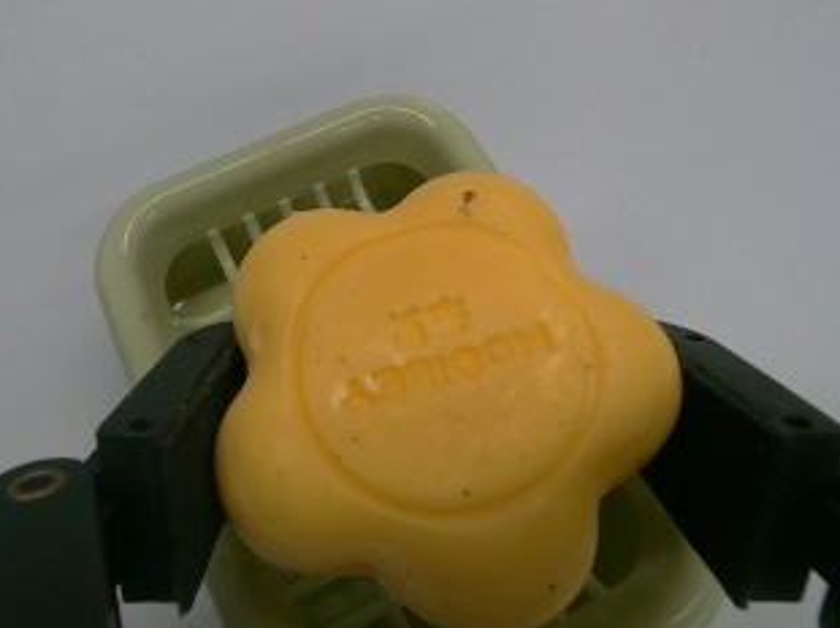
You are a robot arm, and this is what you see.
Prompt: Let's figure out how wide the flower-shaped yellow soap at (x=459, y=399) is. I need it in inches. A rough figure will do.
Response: In reality, the flower-shaped yellow soap at (x=459, y=399) is 2 inches wide.

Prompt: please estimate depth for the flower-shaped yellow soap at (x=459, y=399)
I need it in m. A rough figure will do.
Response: Looking through the camera, the flower-shaped yellow soap at (x=459, y=399) is about 0.07 metres away.

